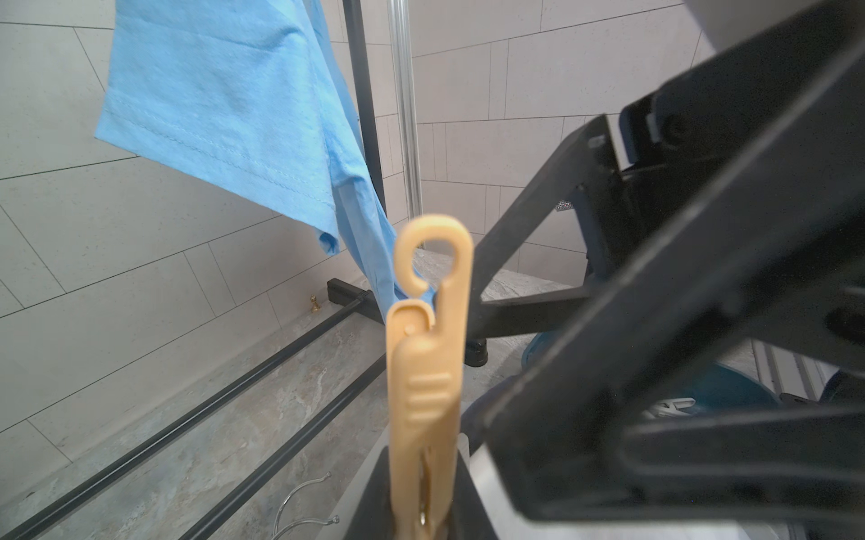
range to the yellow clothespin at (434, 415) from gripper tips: 3.9 centimeters.
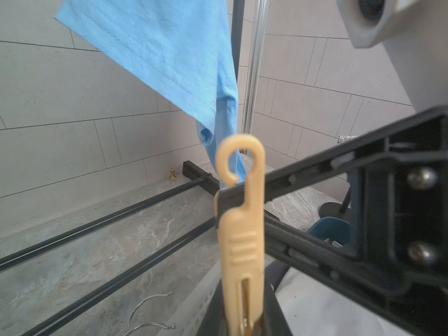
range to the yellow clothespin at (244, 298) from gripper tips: 2.9 centimeters.
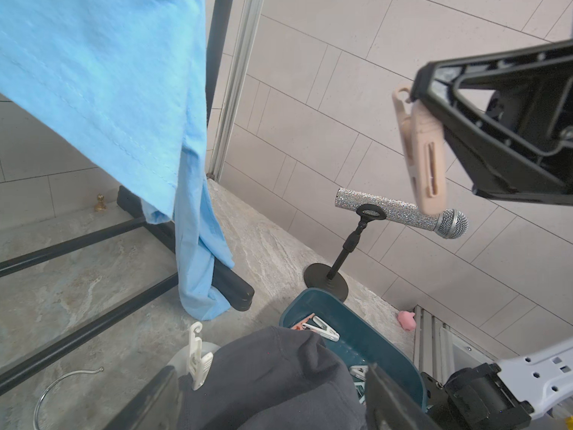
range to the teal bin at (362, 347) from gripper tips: 44.7 centimeters.
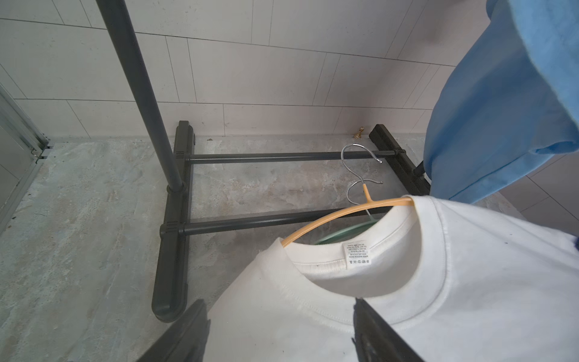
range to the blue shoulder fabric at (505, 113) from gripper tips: 34.2 centimeters.
